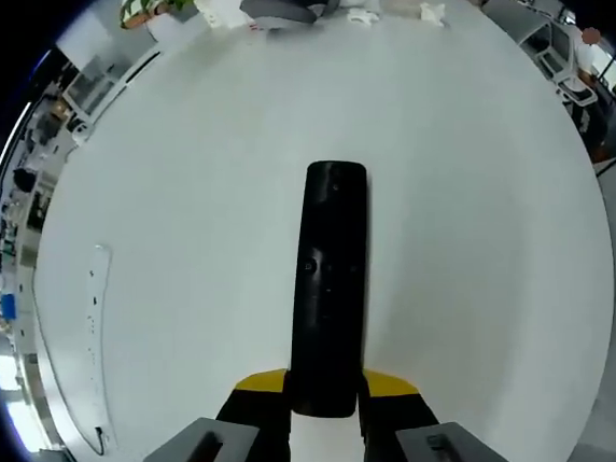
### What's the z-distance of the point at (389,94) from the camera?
~0.168 m.

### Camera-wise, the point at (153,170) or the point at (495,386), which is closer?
The point at (495,386).

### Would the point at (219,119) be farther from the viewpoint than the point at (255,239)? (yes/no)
Yes.

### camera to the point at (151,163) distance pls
~0.198 m.

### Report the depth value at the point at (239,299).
~0.136 m.

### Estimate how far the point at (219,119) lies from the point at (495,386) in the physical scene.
~0.319 m.

